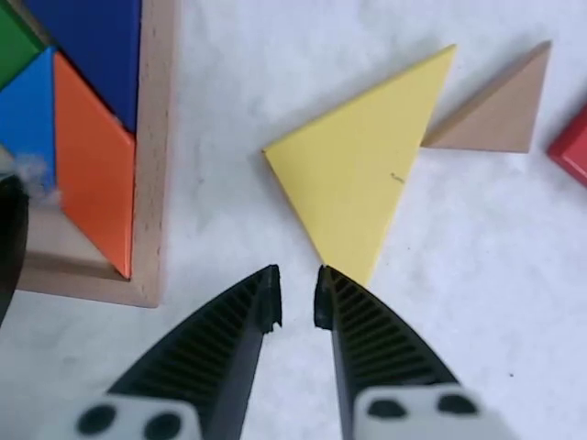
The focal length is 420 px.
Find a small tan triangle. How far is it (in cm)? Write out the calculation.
Location: (500, 114)
Endpoints: (480, 88), (529, 147)
Apparent size = √((529 − 480)² + (147 − 88)²) = 77 px
Actual size ≈ 2.4 cm
Depth = focal length × actual size ÷ apparent size = 420 × 2.4 ÷ 77 = 13.1 cm
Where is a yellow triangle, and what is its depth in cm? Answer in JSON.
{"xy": [367, 175], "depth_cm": 13.5}
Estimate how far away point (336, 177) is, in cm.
13.6
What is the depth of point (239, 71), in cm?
13.3
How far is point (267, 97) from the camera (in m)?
0.14
